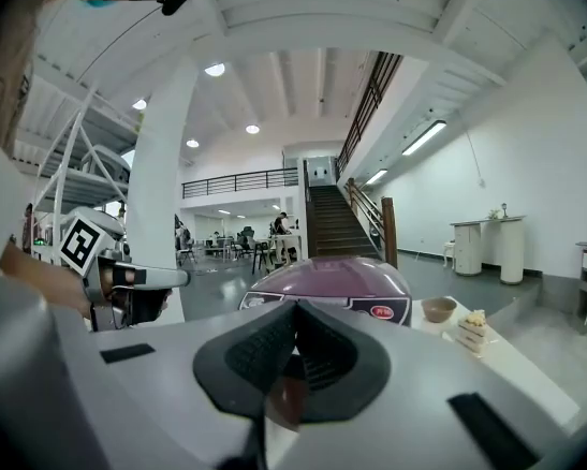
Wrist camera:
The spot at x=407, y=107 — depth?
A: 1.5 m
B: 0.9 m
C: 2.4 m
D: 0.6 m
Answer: A
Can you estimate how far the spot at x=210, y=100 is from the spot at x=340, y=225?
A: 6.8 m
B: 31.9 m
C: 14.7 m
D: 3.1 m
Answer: A
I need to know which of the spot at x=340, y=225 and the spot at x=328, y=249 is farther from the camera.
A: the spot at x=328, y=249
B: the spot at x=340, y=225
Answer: B
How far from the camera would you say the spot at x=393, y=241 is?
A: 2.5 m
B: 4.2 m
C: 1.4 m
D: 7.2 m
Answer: A
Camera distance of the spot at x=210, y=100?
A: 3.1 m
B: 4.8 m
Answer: B
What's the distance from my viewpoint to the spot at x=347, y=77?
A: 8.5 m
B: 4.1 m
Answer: B
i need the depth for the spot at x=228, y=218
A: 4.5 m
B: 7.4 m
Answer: B
